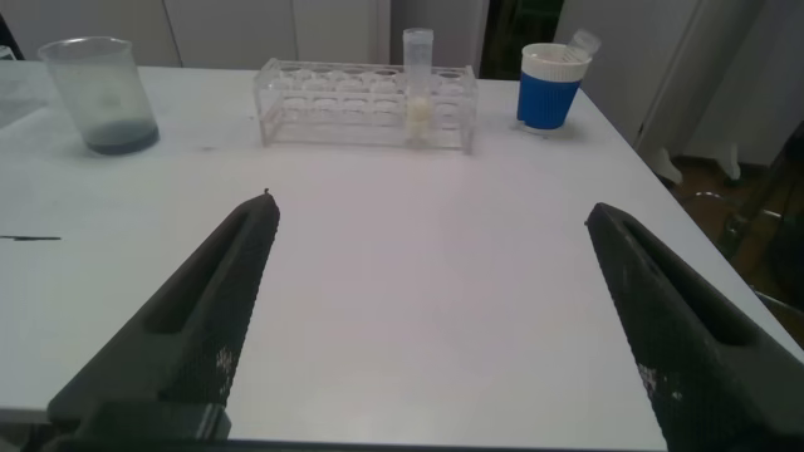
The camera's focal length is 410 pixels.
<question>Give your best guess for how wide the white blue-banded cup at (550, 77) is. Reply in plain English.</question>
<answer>The white blue-banded cup at (550, 77) is roughly 2.5 inches across.</answer>
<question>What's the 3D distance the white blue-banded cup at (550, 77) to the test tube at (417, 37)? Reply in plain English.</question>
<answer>The actual distance between the white blue-banded cup at (550, 77) and the test tube at (417, 37) is close to 6.3 inches.</answer>
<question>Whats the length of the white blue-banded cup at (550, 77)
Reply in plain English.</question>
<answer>End to end, the white blue-banded cup at (550, 77) spans about 4.0 inches.</answer>
